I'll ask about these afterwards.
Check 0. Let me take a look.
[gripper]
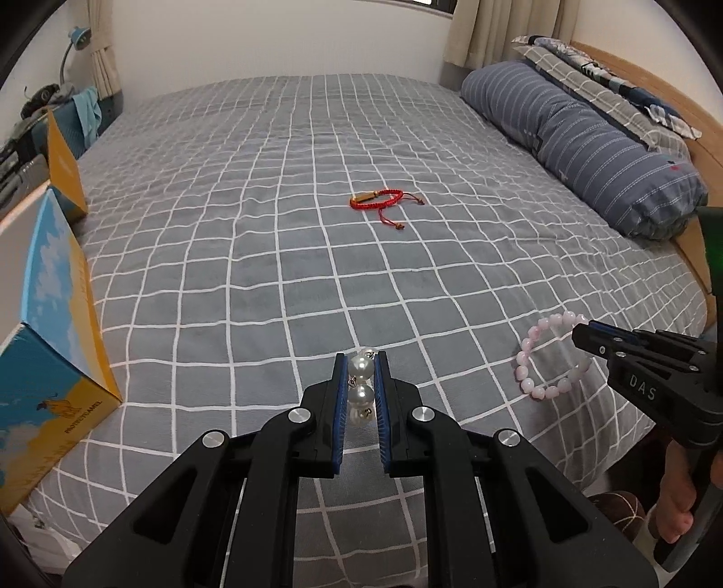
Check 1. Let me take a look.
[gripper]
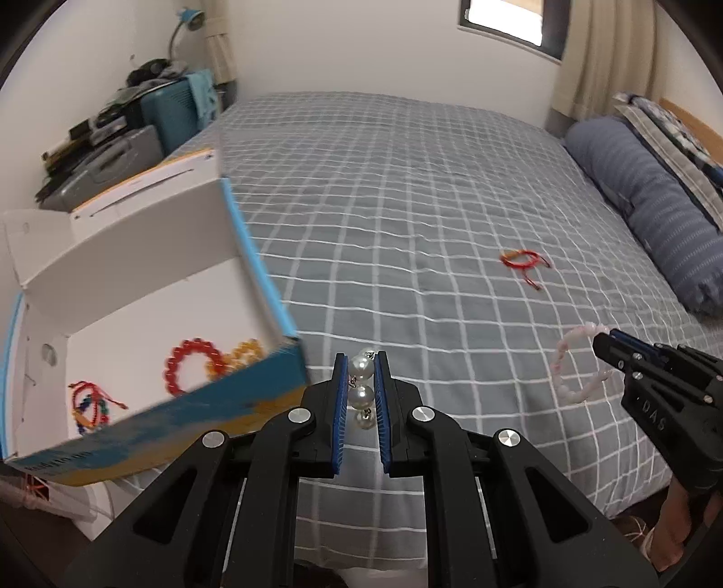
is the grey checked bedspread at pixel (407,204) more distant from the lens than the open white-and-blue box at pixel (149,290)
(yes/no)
Yes

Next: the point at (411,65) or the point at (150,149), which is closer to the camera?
Between the point at (411,65) and the point at (150,149), the one that comes first in depth is the point at (150,149).

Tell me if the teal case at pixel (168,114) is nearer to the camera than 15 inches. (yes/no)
No

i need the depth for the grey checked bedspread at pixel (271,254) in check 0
The image puts the grey checked bedspread at pixel (271,254) in check 0 at a depth of 10.0 inches.

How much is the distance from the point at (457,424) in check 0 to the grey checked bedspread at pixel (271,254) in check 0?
The distance of the point at (457,424) in check 0 from the grey checked bedspread at pixel (271,254) in check 0 is about 9.0 inches.

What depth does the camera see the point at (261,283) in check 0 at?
The camera's distance to the point at (261,283) in check 0 comes out to 9.2 inches.

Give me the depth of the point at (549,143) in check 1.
The point at (549,143) in check 1 appears at a camera distance of 32.0 inches.

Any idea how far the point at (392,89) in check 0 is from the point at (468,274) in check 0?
The direct distance between the point at (392,89) in check 0 and the point at (468,274) in check 0 works out to 35.9 inches.

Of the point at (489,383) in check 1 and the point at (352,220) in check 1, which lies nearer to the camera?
Between the point at (352,220) in check 1 and the point at (489,383) in check 1, the nearer to the camera turns out to be the point at (489,383) in check 1.

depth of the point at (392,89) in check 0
From the look of it, the point at (392,89) in check 0 is 31.6 inches from the camera.

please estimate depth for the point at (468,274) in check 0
From the lens, the point at (468,274) in check 0 is about 10.5 inches away.

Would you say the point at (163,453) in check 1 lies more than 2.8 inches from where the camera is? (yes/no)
Yes

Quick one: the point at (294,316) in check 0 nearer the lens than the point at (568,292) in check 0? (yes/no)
Yes

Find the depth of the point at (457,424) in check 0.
Along the camera's viewing axis, the point at (457,424) in check 0 is 2.7 inches out.

